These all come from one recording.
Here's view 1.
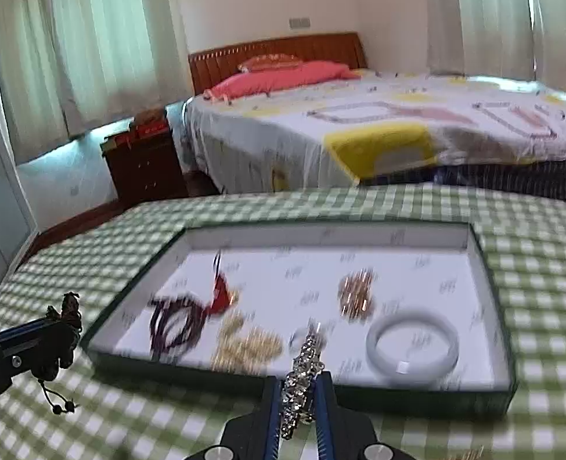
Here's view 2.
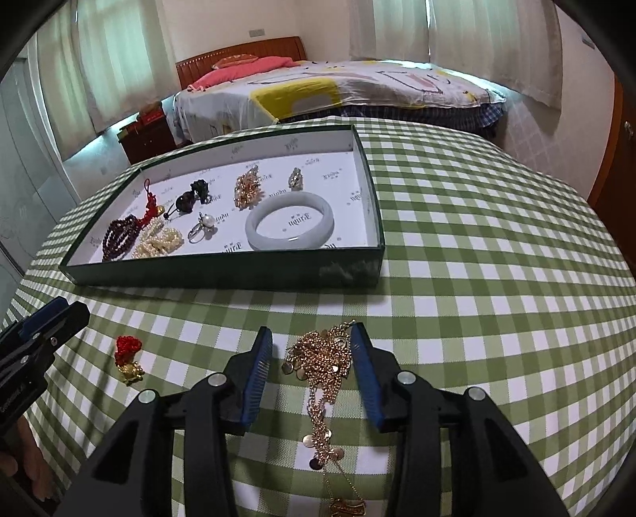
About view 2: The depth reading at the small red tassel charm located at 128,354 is twelve centimetres.
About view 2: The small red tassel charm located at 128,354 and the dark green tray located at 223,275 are nine centimetres apart.
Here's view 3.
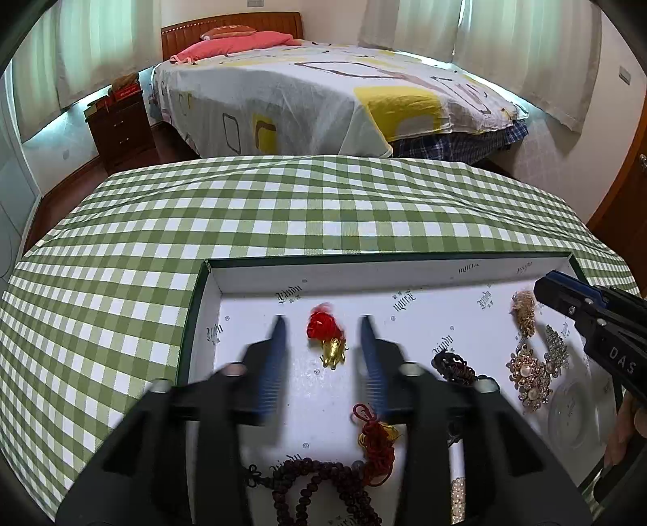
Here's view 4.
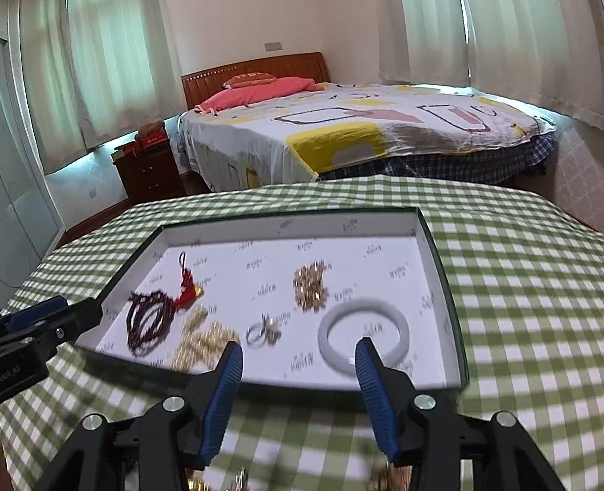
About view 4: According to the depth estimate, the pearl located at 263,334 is twenty-two centimetres from the camera.
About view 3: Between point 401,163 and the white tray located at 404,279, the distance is twenty centimetres.
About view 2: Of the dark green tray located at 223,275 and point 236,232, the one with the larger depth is point 236,232.
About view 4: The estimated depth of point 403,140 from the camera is sixty centimetres.
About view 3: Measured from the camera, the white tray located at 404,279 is sixteen centimetres away.
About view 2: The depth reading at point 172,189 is twenty-seven centimetres.
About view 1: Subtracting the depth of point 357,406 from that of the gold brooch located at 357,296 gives ten centimetres.
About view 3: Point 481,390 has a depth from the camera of six centimetres.
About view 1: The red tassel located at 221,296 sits thirty-two centimetres from the camera.
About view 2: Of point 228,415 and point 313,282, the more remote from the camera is point 313,282.
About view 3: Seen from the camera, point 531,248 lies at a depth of nineteen centimetres.
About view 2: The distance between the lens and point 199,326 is fourteen centimetres.
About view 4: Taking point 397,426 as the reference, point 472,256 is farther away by twenty centimetres.
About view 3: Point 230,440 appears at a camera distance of five centimetres.
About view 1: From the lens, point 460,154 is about sixty-four centimetres away.
